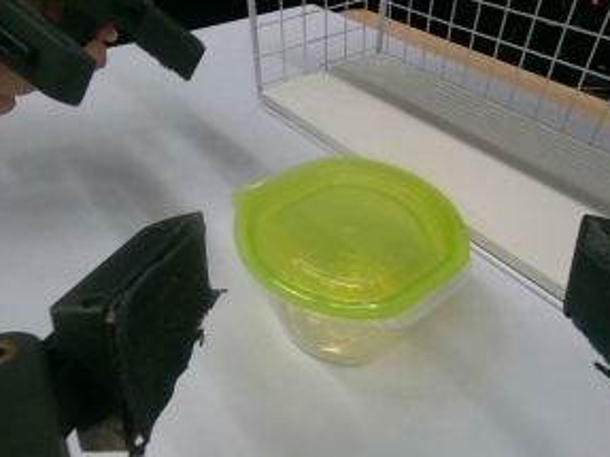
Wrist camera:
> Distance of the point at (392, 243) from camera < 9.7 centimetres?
no
